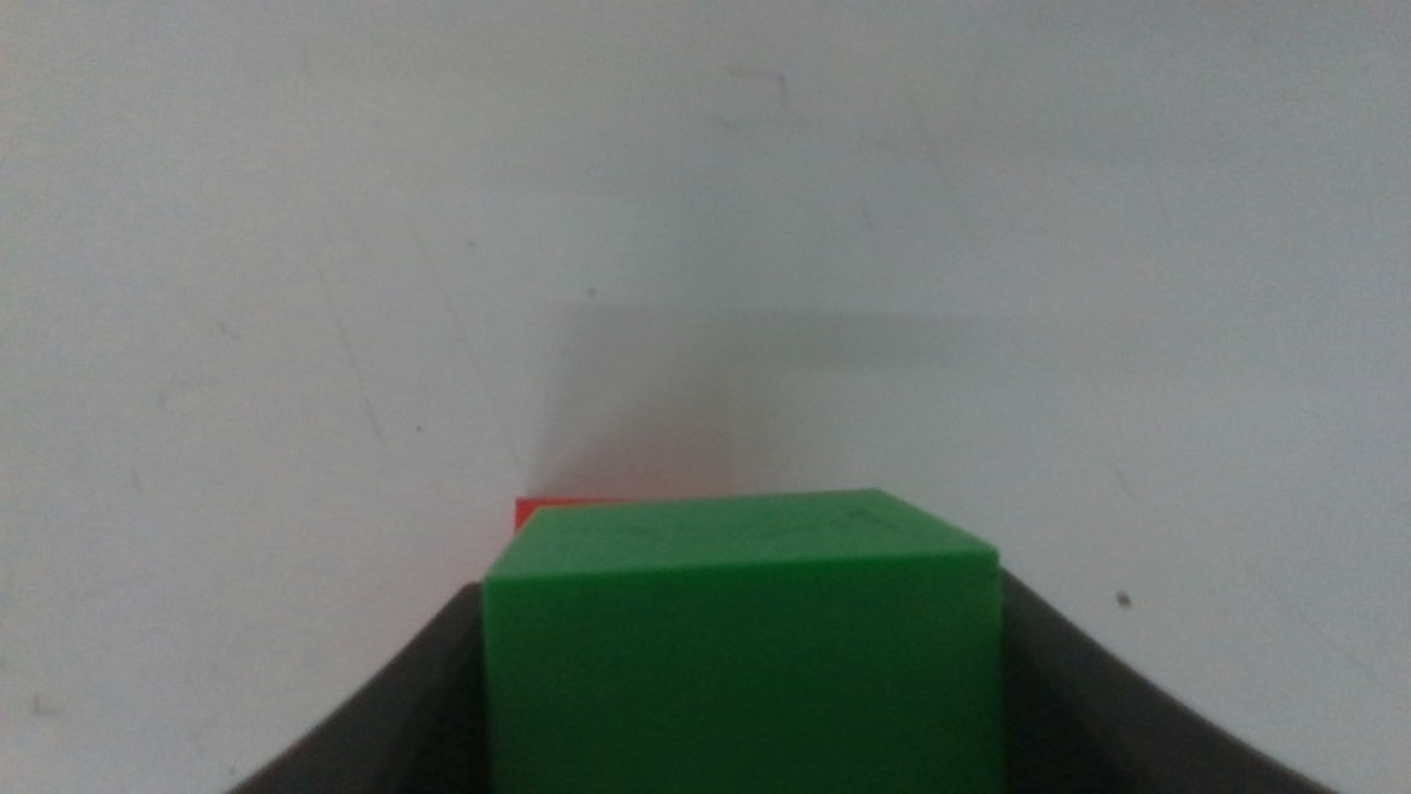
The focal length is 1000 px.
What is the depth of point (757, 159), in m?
0.244
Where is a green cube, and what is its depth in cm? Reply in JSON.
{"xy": [741, 642], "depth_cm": 10.0}
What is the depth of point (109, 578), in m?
0.216
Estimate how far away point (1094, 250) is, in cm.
25.2
